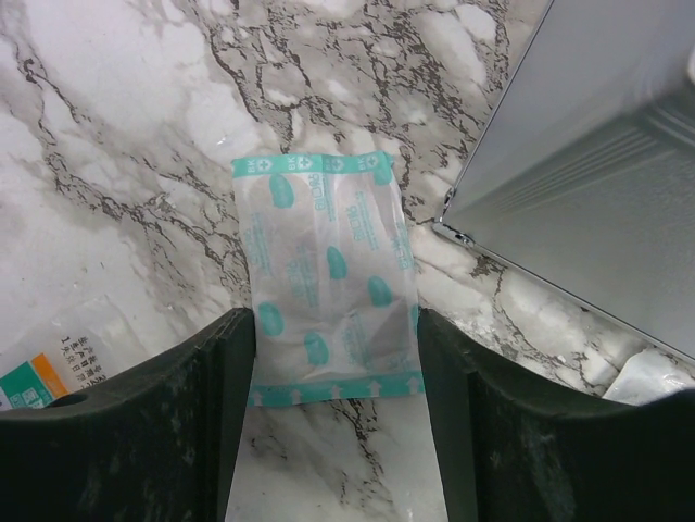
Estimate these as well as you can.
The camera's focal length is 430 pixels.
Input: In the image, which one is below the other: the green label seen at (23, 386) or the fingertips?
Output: The green label seen at (23, 386).
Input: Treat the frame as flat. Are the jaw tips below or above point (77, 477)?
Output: Above.
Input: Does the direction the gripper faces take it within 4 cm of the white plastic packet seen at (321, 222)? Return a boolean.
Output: True
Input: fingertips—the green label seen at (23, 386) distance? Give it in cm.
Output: 11.3 cm.
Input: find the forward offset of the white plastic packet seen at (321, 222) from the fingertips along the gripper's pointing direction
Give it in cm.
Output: 2.6 cm.
